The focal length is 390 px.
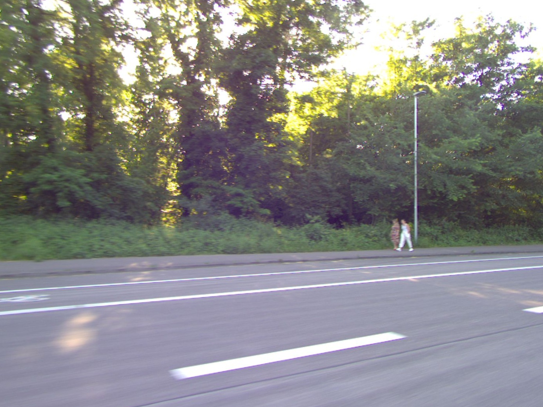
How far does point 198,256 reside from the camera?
14803 mm

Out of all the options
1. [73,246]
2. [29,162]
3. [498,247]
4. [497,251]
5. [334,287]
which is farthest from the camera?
[498,247]

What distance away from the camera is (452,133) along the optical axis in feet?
81.3

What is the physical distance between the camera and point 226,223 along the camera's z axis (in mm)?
19363

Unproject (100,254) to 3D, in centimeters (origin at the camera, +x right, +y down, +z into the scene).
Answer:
(-673, 191, 1460)

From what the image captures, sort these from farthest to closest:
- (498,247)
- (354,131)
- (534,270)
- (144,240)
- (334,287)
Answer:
(354,131)
(498,247)
(144,240)
(534,270)
(334,287)

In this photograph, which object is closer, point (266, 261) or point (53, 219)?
point (266, 261)

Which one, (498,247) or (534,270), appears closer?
(534,270)

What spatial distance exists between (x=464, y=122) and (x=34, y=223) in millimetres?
23973

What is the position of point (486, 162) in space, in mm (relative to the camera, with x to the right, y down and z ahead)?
(12946, -2363, 24852)

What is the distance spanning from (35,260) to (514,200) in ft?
92.0

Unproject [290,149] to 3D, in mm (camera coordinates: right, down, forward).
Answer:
(1011, -2867, 21459)

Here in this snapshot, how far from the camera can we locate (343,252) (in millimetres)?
17446

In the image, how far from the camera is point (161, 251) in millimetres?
15718

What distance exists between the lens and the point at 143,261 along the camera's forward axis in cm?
1315

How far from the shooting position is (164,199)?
79.5 ft

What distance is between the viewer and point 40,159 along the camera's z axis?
17039mm

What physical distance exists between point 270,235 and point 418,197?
10948 millimetres

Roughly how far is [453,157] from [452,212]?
5.84 meters

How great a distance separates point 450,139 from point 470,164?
9.07ft

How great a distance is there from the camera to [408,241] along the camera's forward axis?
2064cm

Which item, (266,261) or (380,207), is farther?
(380,207)

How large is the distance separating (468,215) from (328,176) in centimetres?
1072
